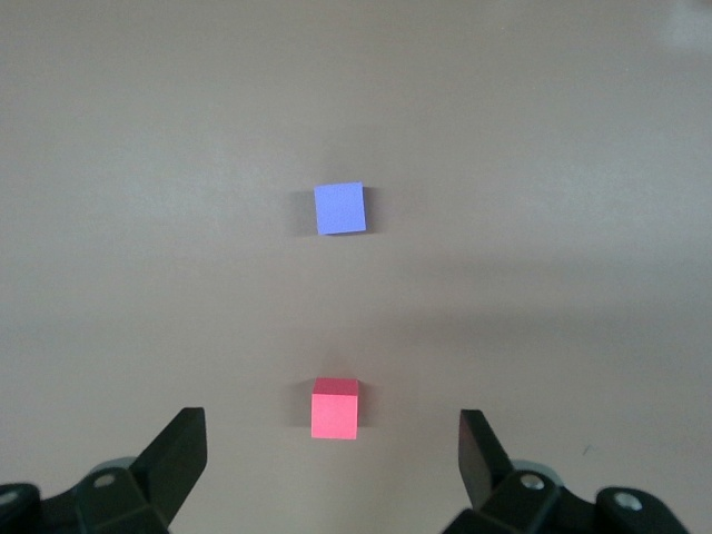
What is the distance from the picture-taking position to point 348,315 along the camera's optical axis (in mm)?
614

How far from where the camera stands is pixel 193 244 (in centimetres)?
60.0

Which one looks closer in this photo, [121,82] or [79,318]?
[121,82]

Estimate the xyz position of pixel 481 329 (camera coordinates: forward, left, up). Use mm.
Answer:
(619, -175, -83)

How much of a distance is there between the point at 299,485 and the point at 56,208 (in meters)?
0.529

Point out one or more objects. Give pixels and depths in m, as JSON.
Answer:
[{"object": "purple-blue cube", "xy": [338, 209], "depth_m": 0.539}, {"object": "pinkish-red cube", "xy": [335, 408], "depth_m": 0.570}]

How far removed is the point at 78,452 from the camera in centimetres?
63.5

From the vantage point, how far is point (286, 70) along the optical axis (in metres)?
0.574

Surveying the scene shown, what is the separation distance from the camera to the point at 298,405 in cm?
63.0

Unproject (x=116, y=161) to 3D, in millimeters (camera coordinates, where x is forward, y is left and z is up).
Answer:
(586, 333, 151)

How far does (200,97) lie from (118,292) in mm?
295

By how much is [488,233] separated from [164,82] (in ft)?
1.598

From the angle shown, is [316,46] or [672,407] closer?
[316,46]

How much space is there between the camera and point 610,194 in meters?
0.598

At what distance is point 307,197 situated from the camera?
59.5 centimetres

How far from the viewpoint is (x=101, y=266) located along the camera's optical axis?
0.602 m

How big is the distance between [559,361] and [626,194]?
0.835 feet
